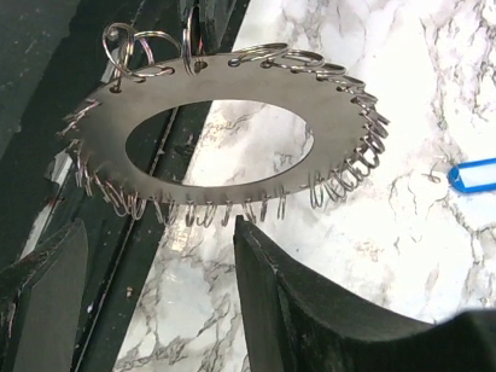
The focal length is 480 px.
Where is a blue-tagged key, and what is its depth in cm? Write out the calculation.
Pixel: (495, 173)
Edges: (483, 159), (488, 189)
Apparent size = sqrt((488 - 483)**2 + (189 - 159)**2) = 30 px
Physical size ~ 2.1 cm
Distance = focal length * physical size / apparent size = 480 * 2.1 / 30 = 33.6 cm
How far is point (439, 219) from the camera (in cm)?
32.1
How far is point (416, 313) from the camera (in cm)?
30.1
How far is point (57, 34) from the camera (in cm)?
43.7
